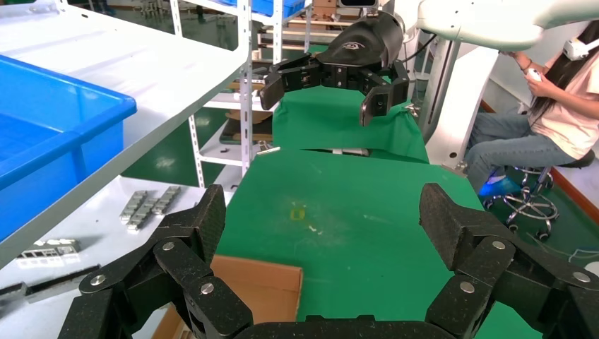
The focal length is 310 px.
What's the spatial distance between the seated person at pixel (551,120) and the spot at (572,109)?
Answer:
Just about 10.7cm.
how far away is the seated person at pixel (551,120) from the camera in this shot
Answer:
It's roughly 152.9cm from the lens.
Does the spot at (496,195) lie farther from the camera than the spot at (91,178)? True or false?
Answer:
True.
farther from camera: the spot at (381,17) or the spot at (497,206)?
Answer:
My answer is the spot at (497,206).
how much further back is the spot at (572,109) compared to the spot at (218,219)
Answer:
Roughly 128.6cm.
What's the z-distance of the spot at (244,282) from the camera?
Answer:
About 53.6cm from the camera.
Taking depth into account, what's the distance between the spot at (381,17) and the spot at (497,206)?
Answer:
I'd say 211.2cm.
